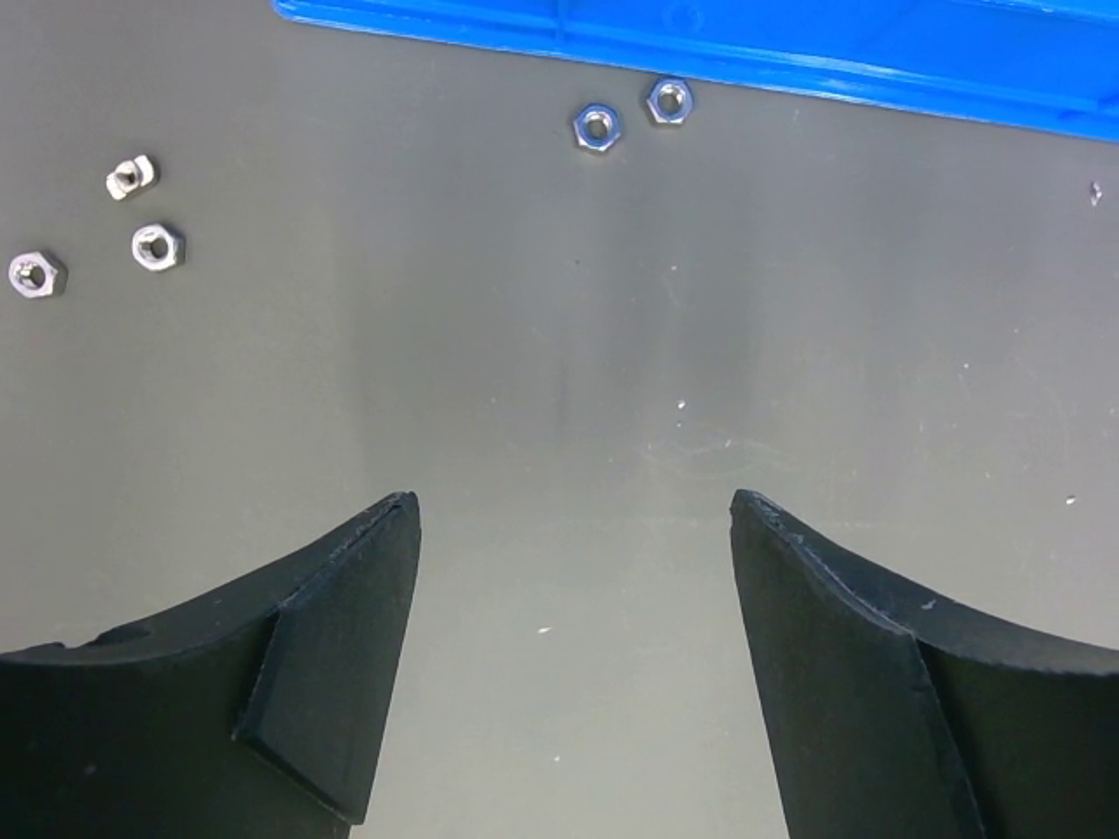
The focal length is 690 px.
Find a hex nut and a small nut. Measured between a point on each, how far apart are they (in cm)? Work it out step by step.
Hex nut: at (133, 175), depth ≈ 20.8 cm
Small nut: at (597, 123), depth ≈ 21.4 cm
Difference across the image ≈ 14.4 cm
Depth difference = 21.4 - 20.8 = 0.6 cm
Total distance = √(difference across the image² + depth difference²) = √(14.4² + 0.6²) = 14.4 cm
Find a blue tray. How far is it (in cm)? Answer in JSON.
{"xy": [1035, 65], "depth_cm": 17.6}
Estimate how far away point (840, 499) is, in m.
0.240
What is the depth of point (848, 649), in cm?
8.4
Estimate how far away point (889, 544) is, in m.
0.244
